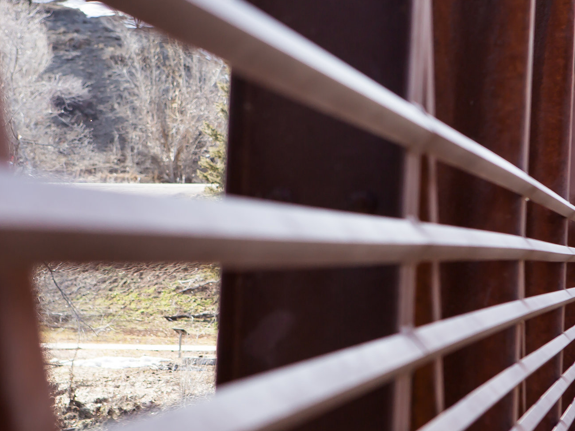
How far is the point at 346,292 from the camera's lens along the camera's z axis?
157 centimetres

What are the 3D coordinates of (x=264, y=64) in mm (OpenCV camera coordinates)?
(-18, -122, 744)

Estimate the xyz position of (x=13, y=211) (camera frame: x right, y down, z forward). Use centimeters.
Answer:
(-12, 0, 40)

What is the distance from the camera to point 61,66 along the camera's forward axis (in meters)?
26.3

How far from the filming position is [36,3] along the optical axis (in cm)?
1563

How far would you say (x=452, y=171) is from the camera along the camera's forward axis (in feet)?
8.33

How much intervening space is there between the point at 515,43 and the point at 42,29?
1445cm

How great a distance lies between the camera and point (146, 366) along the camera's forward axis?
2279 cm

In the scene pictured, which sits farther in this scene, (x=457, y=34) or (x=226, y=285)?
(x=457, y=34)

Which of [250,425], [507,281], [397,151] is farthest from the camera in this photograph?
[507,281]

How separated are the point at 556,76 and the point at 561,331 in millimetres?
1137

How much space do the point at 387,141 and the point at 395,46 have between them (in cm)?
16

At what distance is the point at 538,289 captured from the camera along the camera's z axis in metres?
3.47

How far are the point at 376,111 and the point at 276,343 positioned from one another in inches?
27.7

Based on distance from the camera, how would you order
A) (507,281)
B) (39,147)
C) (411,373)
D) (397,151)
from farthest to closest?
(39,147)
(507,281)
(397,151)
(411,373)

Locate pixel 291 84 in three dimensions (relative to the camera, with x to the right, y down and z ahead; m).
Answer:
(0.00, -0.11, 0.80)

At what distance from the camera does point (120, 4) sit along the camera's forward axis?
21.8 inches

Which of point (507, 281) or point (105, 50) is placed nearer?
point (507, 281)

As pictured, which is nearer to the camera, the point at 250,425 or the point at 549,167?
the point at 250,425

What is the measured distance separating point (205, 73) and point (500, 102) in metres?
21.3

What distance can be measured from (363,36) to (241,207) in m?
1.02

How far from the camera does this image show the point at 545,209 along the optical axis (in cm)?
358

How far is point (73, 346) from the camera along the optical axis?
81.2 ft
